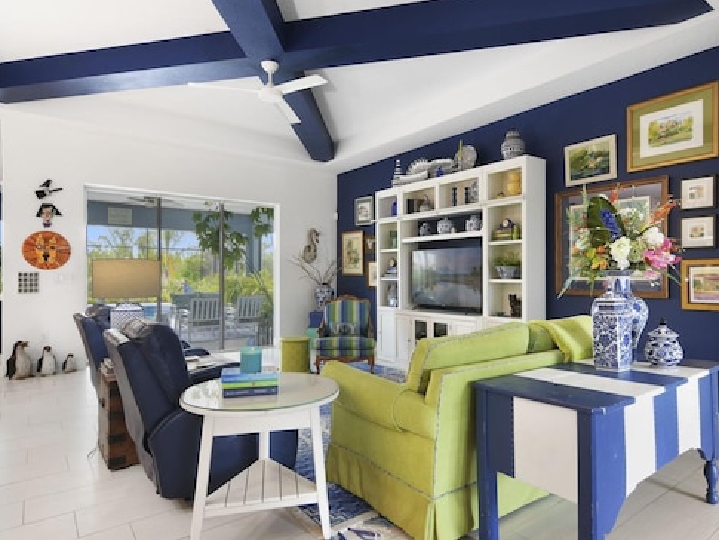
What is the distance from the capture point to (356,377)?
2.37 metres

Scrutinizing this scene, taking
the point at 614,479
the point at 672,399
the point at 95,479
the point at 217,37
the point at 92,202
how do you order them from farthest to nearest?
the point at 92,202, the point at 217,37, the point at 95,479, the point at 672,399, the point at 614,479

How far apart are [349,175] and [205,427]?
5.81 m

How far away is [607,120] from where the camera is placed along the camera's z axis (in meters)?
3.89

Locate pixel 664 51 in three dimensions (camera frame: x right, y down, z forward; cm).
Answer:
(227, -162, 330)

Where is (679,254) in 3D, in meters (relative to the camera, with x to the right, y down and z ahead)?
(2.45, -0.12, 3.38)

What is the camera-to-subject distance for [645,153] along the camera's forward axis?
3610mm

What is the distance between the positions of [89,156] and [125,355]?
4.54 meters

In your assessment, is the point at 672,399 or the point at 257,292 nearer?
the point at 672,399

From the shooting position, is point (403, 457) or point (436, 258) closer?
point (403, 457)

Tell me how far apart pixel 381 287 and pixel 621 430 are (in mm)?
4809

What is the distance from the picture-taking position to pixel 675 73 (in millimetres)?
3439

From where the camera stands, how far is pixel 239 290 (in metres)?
7.32

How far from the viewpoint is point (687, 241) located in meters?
3.33

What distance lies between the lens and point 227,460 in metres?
2.33

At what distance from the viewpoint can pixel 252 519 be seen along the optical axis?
87.5 inches

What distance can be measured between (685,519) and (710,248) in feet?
6.75

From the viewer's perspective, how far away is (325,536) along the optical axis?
1991mm

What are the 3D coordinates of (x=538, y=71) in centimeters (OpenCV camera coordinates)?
(158, -173, 397)

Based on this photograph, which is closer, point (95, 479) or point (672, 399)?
point (672, 399)

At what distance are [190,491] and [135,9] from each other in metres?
3.58

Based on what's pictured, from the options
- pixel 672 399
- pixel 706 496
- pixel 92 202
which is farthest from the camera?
pixel 92 202

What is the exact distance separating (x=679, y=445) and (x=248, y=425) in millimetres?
1845
